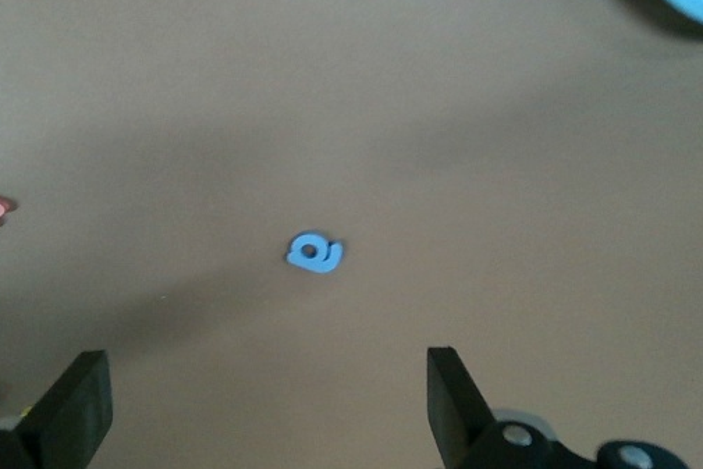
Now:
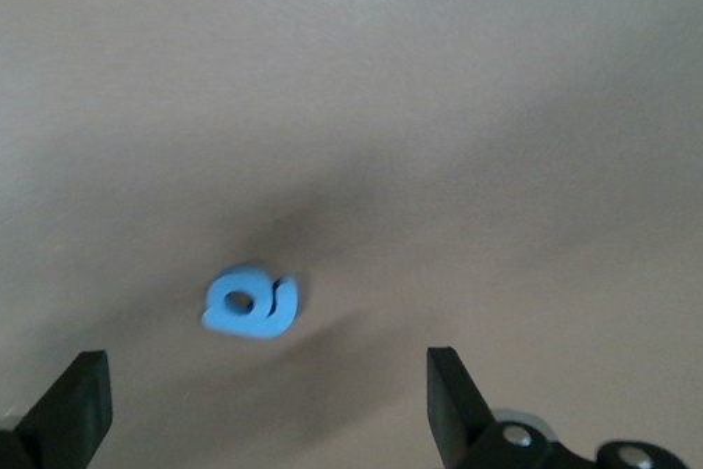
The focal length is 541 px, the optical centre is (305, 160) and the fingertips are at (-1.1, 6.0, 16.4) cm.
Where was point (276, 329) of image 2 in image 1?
[328, 268]
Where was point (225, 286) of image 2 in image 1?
[302, 241]
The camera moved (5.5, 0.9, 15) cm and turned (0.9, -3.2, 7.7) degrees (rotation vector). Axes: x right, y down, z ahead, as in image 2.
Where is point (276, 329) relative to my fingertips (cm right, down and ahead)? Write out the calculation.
Match in image 1: (328, 268)
Lens distortion: small
Corrected for the turn = (328, 268) rotated by (-0.9, 3.2, -7.7) degrees = (373, 271)
Parallax in x = 373 - 276 = 97 px
Pixels from centre = 373 - 305 = 68 px
Depth = (focal length · move right - pixels from centre · move ahead) / parallax = (541 · 5.5 - 68 · 15) / 97 = (2975.5 - 1020) / 97 = 1955.5 / 97 = 20.2 cm
Right of the camera = (x - centre x) · depth / focal length = (276 - 305) · 20.2 / 541 = -1.1 cm
Down from the camera = (y - centre y) · depth / focal length = (329 - 160) · 20.2 / 541 = 6.3 cm
Offset = (right, down, depth) - fingertips = (-1.1, 6.3, 20.2) - (-1.1, 6.0, 16.4) = (0.0, 0.3, 3.8) cm
Would the fingertips close on that exact spot? no
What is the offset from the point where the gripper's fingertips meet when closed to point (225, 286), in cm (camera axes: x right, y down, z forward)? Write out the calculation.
Match in image 1: (302, 241)
Lens distortion: small
Corrected for the turn = (302, 241) rotated by (-0.9, 3.2, -7.7) degrees = (344, 247)
Parallax in x = 344 - 225 = 119 px
Pixels from centre = 344 - 305 = 39 px
Depth = (focal length · move right - pixels from centre · move ahead) / parallax = (541 · 5.5 - 39 · 15) / 119 = (2975.5 - 585) / 119 = 2390.5 / 119 = 20.1 cm
Right of the camera = (x - centre x) · depth / focal length = (225 - 305) · 20.1 / 541 = -3.0 cm
Down from the camera = (y - centre y) · depth / focal length = (286 - 160) · 20.1 / 541 = 4.7 cm
Offset = (right, down, depth) - fingertips = (-3.0, 4.7, 20.1) - (-1.1, 6.0, 16.4) = (-1.9, -1.3, 3.7) cm
Would the fingertips close on that exact spot? no
